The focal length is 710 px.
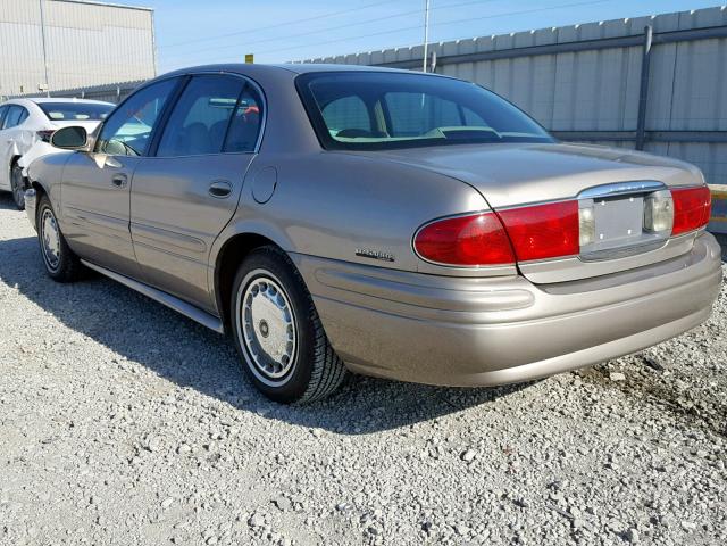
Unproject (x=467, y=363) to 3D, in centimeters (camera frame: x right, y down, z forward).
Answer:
(36, 31, 247)

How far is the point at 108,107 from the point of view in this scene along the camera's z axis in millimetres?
9859

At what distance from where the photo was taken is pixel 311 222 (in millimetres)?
2805

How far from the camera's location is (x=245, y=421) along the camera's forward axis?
10.1 ft

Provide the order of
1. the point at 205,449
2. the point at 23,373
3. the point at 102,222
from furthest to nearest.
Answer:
the point at 102,222, the point at 23,373, the point at 205,449

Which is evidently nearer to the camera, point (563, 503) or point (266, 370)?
point (563, 503)

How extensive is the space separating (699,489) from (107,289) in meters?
4.18

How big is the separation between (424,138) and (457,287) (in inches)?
38.9

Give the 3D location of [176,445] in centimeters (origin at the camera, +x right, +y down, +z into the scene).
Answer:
(-76, 70, 287)

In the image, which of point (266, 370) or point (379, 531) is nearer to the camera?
point (379, 531)

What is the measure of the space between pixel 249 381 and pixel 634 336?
1.78m

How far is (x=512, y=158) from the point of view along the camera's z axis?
2795 mm

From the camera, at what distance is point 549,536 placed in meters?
2.24

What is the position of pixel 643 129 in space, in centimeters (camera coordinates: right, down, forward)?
(366, -188, 927)

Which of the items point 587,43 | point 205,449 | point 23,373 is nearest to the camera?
point 205,449

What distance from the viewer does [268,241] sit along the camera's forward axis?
3121mm

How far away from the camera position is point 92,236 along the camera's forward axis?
4633mm

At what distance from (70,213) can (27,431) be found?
2259mm

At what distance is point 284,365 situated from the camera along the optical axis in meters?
3.17

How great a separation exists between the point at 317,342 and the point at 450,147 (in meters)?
1.01

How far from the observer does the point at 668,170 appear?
9.46 feet

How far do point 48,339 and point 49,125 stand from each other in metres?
5.87
